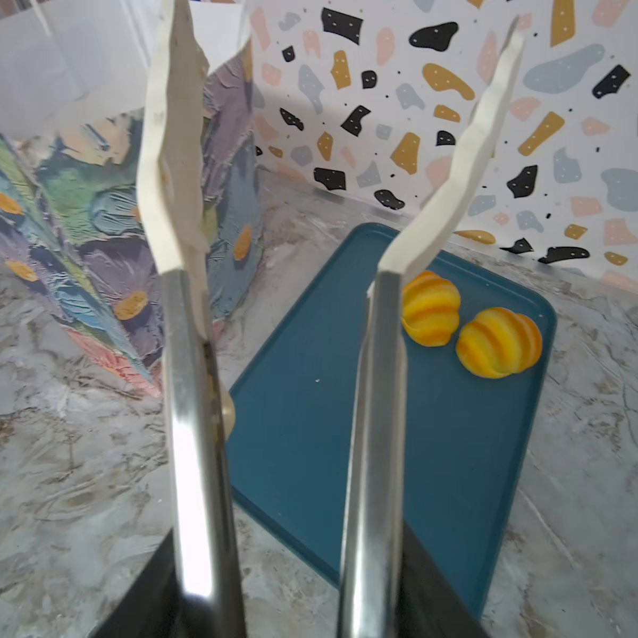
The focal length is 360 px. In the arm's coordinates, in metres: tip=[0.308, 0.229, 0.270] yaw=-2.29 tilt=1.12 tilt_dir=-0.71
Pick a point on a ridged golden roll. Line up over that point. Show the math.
Ridged golden roll: pixel (430, 317)
Spot straight below the gripper: (290, 580)
Gap right in the image ~ 0.152 m
Gap up in the image ~ 0.214 m
Image right, in the arm's axes = (cos(yaw), sin(yaw)) = (cos(-2.29), sin(-2.29)) = (-0.659, -0.752)
Image up, in the arm's axes = (-sin(yaw), cos(yaw)) = (0.752, -0.659)
Move = gap right * image right + gap up * image up = 0.152 * (-0.659, -0.752) + 0.214 * (0.752, -0.659) = (0.061, -0.255) m
New position = tip + move = (0.308, 0.229) + (0.061, -0.255) = (0.369, -0.026) m
Length of the move = sqrt(0.061**2 + (-0.255)**2) = 0.262 m
Already lined up (within 0.02 m)? 0.262 >= 0.02, so no
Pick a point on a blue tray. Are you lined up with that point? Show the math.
Blue tray: pixel (469, 415)
Spot straight below the gripper: (290, 580)
Gap right in the image ~ 0.182 m
Gap up in the image ~ 0.128 m
Image right, in the arm's axes = (cos(yaw), sin(yaw)) = (cos(-2.29), sin(-2.29)) = (-0.659, -0.752)
Image up, in the arm's axes = (-sin(yaw), cos(yaw)) = (0.752, -0.659)
Move = gap right * image right + gap up * image up = 0.182 * (-0.659, -0.752) + 0.128 * (0.752, -0.659) = (-0.024, -0.221) m
New position = tip + move = (0.308, 0.229) + (-0.024, -0.221) = (0.284, 0.008) m
Length of the move = sqrt((-0.024)**2 + (-0.221)**2) = 0.222 m
Lined up (within 0.02 m)? 0.222 >= 0.02, so no
